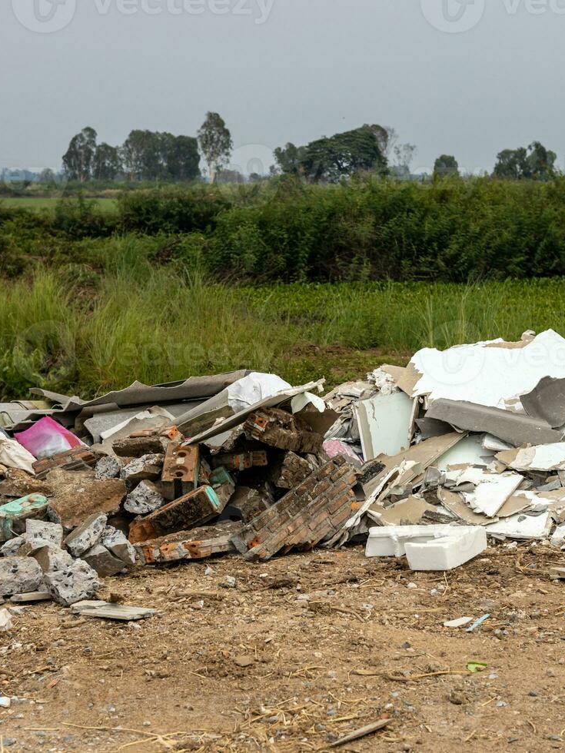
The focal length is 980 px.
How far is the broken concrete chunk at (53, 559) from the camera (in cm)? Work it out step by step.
Edge pixels: (41, 571), (70, 554)
Physical size ~ 17.1 cm
Apparent size = sqrt((70 - 41)**2 + (571 - 554)**2) = 34 px
Distance from the camera = focal length * physical size / apparent size = 980 * 17.1 / 34 = 492.9 cm
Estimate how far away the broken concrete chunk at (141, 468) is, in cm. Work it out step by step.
Edge pixels: (119, 475), (163, 462)
Physical size ~ 27.7 cm
Apparent size = sqrt((163 - 119)**2 + (475 - 462)**2) = 46 px
Distance from the camera = focal length * physical size / apparent size = 980 * 27.7 / 46 = 590.1 cm
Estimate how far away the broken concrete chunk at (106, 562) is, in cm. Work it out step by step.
Edge pixels: (91, 548), (117, 574)
Physical size ~ 20.3 cm
Apparent size = sqrt((117 - 91)**2 + (574 - 548)**2) = 37 px
Distance from the camera = focal length * physical size / apparent size = 980 * 20.3 / 37 = 537.7 cm
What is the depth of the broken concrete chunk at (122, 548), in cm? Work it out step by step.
Edge pixels: (103, 531), (138, 563)
Physical size ~ 26.2 cm
Apparent size = sqrt((138 - 103)**2 + (563 - 531)**2) = 47 px
Distance from the camera = focal length * physical size / apparent size = 980 * 26.2 / 47 = 546.3 cm
